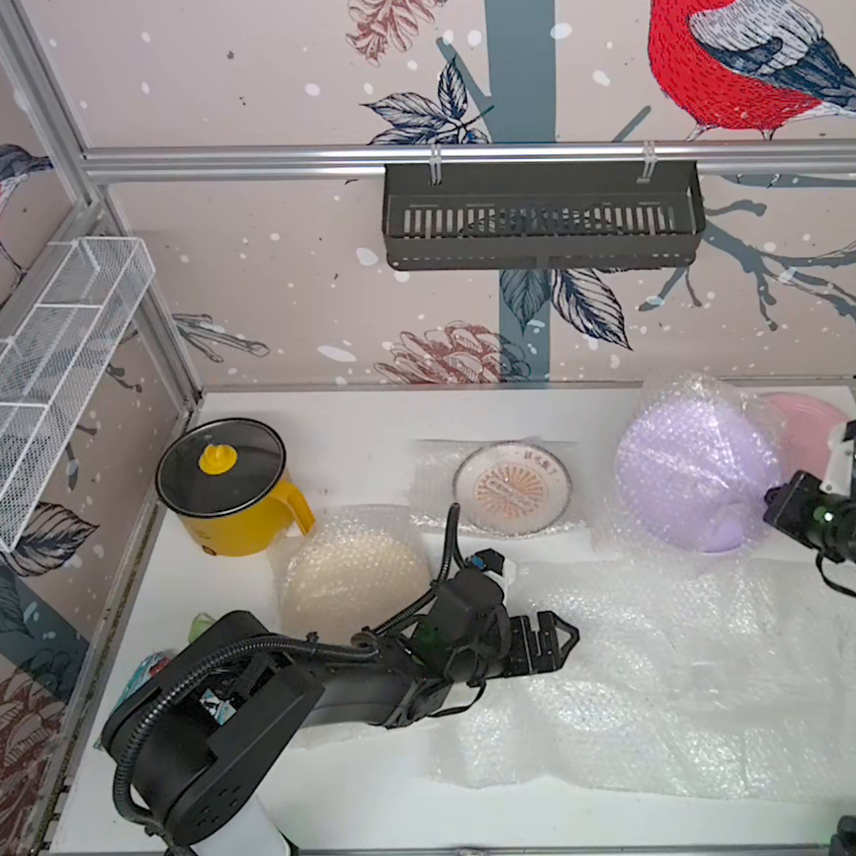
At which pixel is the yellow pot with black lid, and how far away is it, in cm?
(222, 477), 95.3 cm
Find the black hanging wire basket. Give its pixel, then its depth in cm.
(461, 218), 108.2 cm
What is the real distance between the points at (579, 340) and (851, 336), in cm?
45.4
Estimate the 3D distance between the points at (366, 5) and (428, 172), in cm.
19.5
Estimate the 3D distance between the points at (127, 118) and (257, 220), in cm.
19.8
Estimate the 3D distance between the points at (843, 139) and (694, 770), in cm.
81.9
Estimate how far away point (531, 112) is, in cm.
93.4
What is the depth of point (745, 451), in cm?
86.4
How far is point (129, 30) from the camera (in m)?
0.846
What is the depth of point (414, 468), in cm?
108.5
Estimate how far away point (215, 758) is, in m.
0.460
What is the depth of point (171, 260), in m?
1.082
